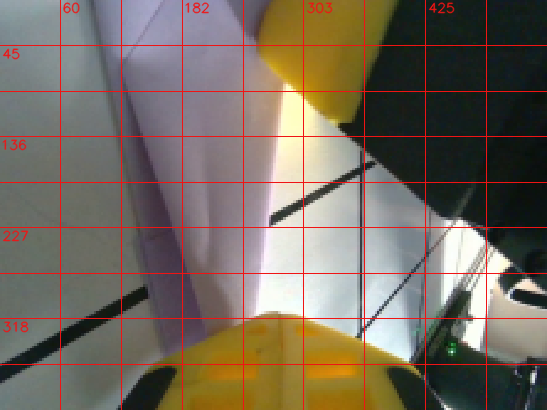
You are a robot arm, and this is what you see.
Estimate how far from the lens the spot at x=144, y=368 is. 9.2cm
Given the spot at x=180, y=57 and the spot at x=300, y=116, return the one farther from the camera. the spot at x=300, y=116
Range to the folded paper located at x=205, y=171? 8.8cm
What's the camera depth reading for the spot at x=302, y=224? 13.1cm
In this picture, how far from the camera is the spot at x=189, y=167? 8.4cm
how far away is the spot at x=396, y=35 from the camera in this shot 6.9cm
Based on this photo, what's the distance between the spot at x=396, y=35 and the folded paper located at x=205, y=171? 5.3cm
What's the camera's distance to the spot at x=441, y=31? 6.6cm
